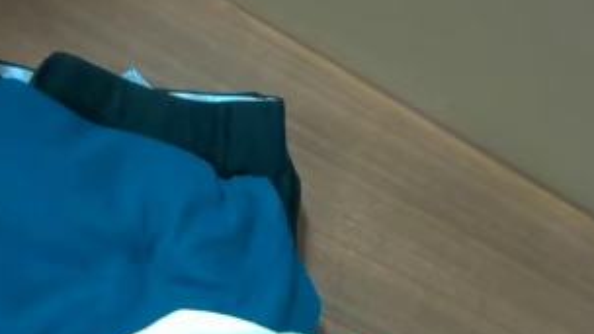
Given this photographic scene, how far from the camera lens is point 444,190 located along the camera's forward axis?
0.616m

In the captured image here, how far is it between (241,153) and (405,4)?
0.709ft

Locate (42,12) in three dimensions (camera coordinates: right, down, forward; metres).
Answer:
(-0.242, -0.147, 0.619)

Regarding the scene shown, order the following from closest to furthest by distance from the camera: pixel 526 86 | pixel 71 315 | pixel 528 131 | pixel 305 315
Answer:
pixel 71 315, pixel 305 315, pixel 526 86, pixel 528 131

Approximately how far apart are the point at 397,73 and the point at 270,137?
0.216 m

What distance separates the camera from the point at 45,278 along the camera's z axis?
0.405m

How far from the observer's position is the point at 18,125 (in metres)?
0.429

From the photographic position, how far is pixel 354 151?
0.616 metres

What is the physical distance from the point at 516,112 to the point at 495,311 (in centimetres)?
18.7

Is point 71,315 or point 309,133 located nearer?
point 71,315

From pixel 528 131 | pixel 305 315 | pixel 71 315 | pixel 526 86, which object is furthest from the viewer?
pixel 528 131

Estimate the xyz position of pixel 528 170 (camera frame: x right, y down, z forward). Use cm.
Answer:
(23.9, 0.4, 64.1)

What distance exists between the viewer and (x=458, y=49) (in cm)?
57.2

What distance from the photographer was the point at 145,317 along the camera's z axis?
406mm

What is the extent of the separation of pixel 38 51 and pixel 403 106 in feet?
1.167

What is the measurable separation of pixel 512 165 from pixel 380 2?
0.716ft

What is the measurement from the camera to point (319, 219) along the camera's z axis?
1.872 ft

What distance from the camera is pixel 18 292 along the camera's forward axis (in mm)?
400

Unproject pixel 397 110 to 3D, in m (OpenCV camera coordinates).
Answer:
(0.105, -0.058, 0.653)

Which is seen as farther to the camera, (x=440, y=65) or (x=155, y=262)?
(x=440, y=65)

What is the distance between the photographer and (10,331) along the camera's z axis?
1.291 feet

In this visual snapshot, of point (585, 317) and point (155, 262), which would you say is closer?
point (155, 262)

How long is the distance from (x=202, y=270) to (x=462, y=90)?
0.326 metres
